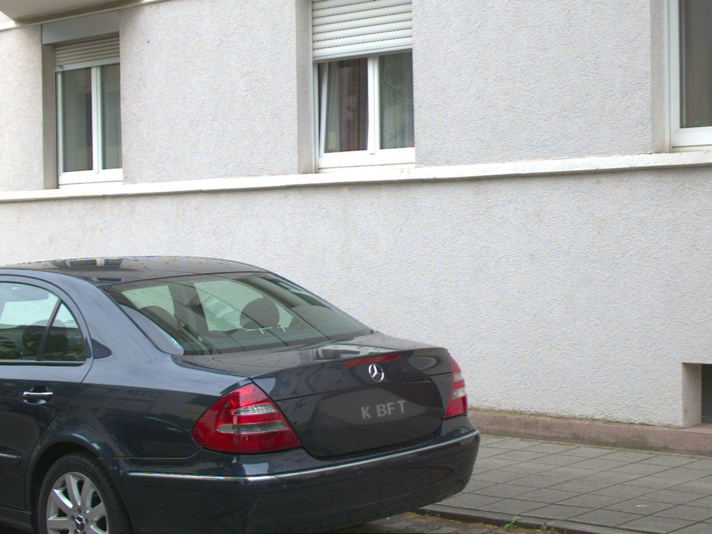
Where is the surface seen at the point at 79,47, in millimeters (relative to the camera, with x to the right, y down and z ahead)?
(-2530, -1997, 13950)

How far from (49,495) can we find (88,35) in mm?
7235

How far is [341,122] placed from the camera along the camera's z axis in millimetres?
12017

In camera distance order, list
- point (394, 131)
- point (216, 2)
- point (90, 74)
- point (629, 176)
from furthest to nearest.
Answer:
point (90, 74), point (216, 2), point (394, 131), point (629, 176)

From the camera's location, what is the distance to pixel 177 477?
6.48 metres

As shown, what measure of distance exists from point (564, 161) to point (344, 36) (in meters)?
2.40

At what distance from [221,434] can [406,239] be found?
4883 mm

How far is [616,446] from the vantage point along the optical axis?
31.8 ft

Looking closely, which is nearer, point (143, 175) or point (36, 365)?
point (36, 365)

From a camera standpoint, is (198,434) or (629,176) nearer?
(198,434)

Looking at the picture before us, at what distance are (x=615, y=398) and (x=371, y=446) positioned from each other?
3462 millimetres

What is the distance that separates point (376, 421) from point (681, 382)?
3291mm

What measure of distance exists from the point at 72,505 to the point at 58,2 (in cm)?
708

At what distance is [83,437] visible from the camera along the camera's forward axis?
6.72 meters

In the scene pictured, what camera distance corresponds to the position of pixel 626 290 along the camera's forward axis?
966 centimetres

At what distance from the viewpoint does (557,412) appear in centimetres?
1011

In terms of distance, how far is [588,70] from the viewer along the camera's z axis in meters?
9.81

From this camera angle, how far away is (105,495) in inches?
263

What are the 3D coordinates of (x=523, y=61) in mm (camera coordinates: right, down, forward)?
(1122, -1363, 10191)

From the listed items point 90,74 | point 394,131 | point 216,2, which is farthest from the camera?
point 90,74

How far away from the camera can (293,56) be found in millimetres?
11754

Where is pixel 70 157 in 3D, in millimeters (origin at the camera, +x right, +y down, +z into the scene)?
(-2650, -1010, 14136)

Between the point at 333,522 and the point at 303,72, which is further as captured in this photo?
the point at 303,72
